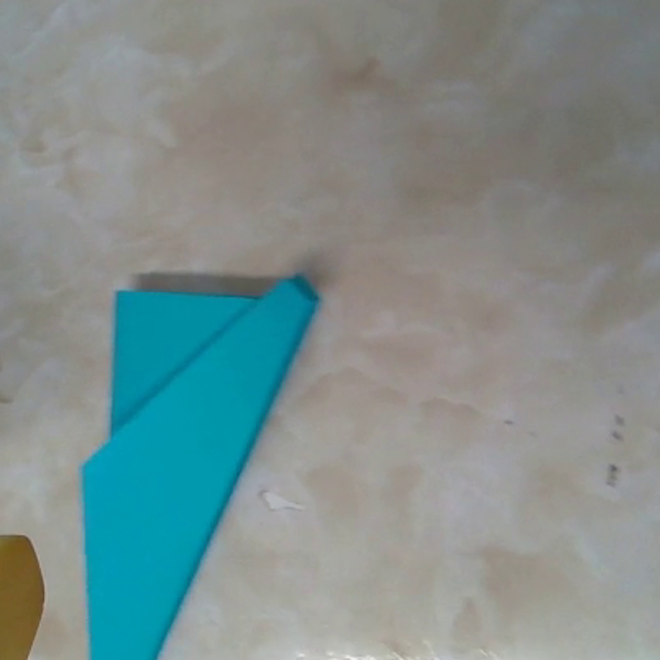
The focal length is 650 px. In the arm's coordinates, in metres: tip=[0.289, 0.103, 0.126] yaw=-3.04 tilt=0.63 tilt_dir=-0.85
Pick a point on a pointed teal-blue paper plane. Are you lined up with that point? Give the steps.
Pointed teal-blue paper plane: pixel (202, 360)
Spot straight below the gripper: (506, 455)
Offset right in the picture ≈ -0.103 m
Offset up in the picture ≈ 0.031 m
Picture right, in the arm's axes = (cos(yaw), sin(yaw)) = (cos(-3.04), sin(-3.04)) = (-0.995, -0.101)
Picture up, in the arm's axes = (-sin(yaw), cos(yaw)) = (0.101, -0.995)
Move = offset right × picture right + offset up × picture up = -0.103 × (-0.995, -0.101) + 0.031 × (0.101, -0.995) = (0.106, -0.020) m
Goal = tip + move = (0.289, 0.103) + (0.106, -0.020) = (0.395, 0.083) m
Distance to move = √(0.106² + (-0.020)²) = 0.108 m
Lined up (within 0.02 m)? 0.108 ≥ 0.02, so no
